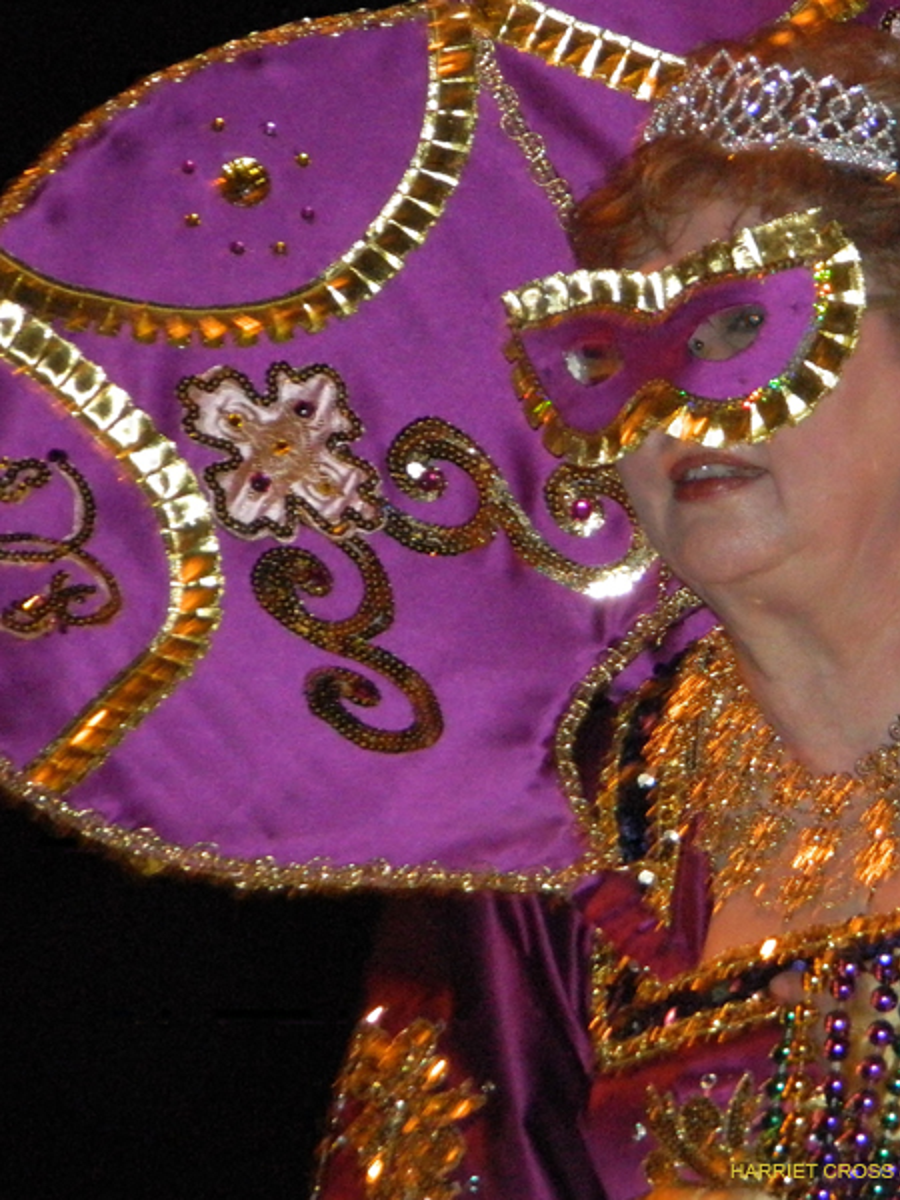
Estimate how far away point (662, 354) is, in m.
4.479
